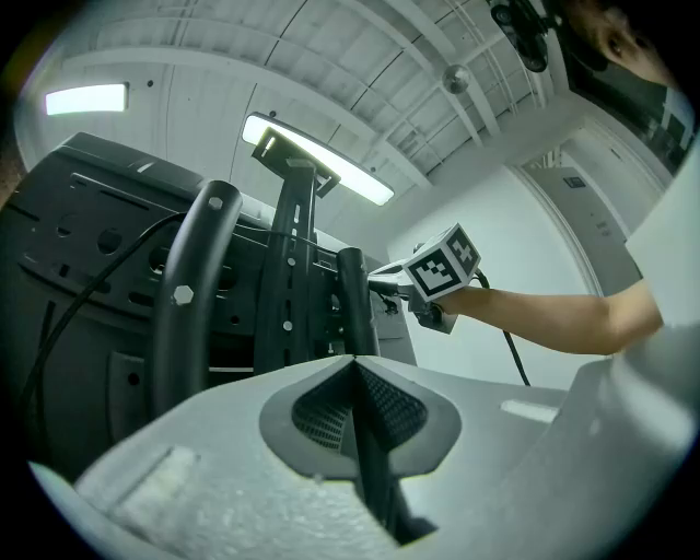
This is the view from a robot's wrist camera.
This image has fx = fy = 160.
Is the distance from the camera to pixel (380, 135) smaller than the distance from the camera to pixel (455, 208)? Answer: Yes.
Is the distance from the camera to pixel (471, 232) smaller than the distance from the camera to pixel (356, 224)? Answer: Yes.
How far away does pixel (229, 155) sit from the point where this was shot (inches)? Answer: Around 41.2 in.
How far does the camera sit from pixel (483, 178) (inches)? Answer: Around 40.0 in.
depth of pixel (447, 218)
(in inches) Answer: Around 50.3 in.
